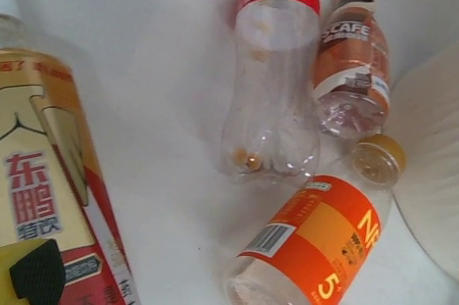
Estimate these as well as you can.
Reading this image like a line of Arabic text, which would you reach first, the orange-label bottle near (318,241) or the gold-and-red bottle near (13,174)?
=> the orange-label bottle
If an outpainting tool extended the scene outward past the gold-labelled bottle near (352,65), away from the gold-and-red bottle near (13,174), which border would grow, right or left?
=> right
Suppose a depth sensor read the gold-and-red bottle near (13,174) as exactly as far away as the gold-labelled bottle near (352,65), and the reading for the gold-labelled bottle near (352,65) was accurate. Was the reading for the gold-and-red bottle near (13,174) too high or too low?
=> too high
To measure how far the gold-labelled bottle near (352,65) is from the gripper, holding the tape's zero end at the gold-labelled bottle near (352,65), which way would the tape run as seen from the camera, right or left?
=> left
Turn the image a quarter turn anticlockwise: which of the orange-label bottle near (318,241) or the gold-and-red bottle near (13,174) is then nearer the right-hand edge?
=> the orange-label bottle
